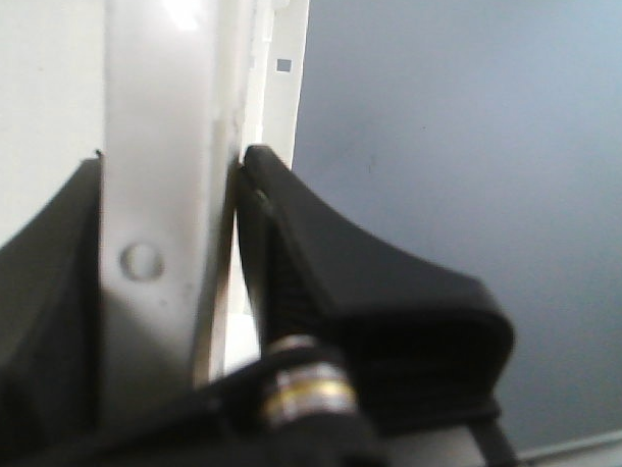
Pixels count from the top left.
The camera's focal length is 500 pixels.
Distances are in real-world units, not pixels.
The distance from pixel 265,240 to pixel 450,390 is 1.7in.
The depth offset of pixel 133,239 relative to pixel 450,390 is 0.8in.
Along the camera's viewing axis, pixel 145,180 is 3.2in out.
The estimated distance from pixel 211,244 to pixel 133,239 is 0.5in.
